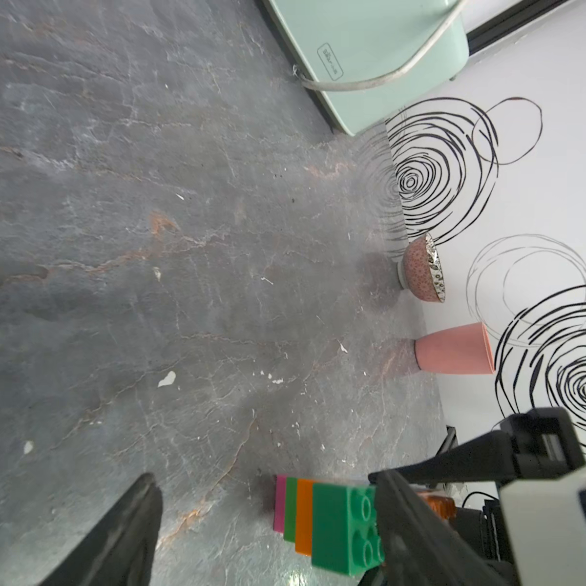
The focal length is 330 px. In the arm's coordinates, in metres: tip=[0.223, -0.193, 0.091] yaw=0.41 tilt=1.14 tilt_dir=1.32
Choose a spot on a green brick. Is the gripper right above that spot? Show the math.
Green brick: pixel (346, 540)
Where the gripper would land: (112, 460)
Error right in the picture ≈ 0.078 m
Error up in the picture ≈ -0.034 m
Picture right, in the arm's axes = (cos(yaw), sin(yaw)) = (cos(0.41), sin(0.41)) = (0.917, 0.399)
Picture up, in the arm's axes = (-sin(yaw), cos(yaw)) = (-0.399, 0.917)
Move = error right × picture right + error up × picture up = 0.078 × (0.917, 0.399) + (-0.034) × (-0.399, 0.917) = (0.085, 0.000) m
Goal = tip + move = (0.223, -0.193) + (0.085, 0.000) = (0.308, -0.193) m
Distance to move = √(0.085² + 0.000²) = 0.085 m
Lined up (within 0.02 m)? 0.085 ≥ 0.02, so no
